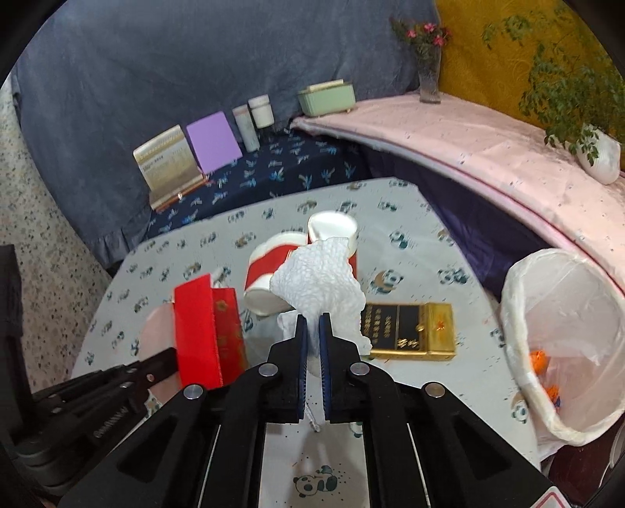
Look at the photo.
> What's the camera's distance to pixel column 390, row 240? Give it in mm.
~301 millimetres
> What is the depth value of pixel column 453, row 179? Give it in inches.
~14.2 inches
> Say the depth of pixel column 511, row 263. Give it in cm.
~45.4 centimetres
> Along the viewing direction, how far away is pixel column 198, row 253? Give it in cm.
~38.5 centimetres
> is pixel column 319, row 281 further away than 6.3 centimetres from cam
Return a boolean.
true
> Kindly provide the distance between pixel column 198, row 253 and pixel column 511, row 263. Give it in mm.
~692 millimetres
